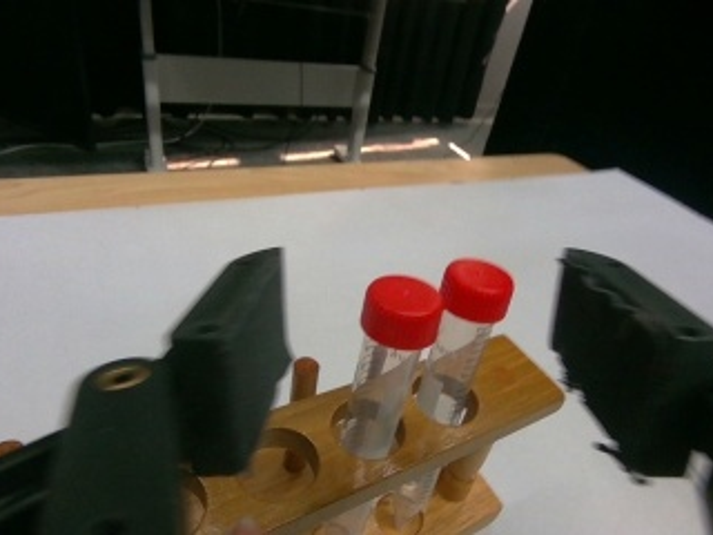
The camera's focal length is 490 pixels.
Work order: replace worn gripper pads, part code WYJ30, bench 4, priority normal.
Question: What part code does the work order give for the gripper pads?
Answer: The part code for the gripper pads is WYJ30.

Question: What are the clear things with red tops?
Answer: Capped plastic tubes

Question: Give the 3D distance separating the point at (x=315, y=101) and the wooden rack at (x=462, y=420). Round it.
Answer: Around 1.8 meters

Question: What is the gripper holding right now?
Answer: The gripper isn't holding anything; its jaws are open.

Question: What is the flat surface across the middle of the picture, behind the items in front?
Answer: A white tabletop

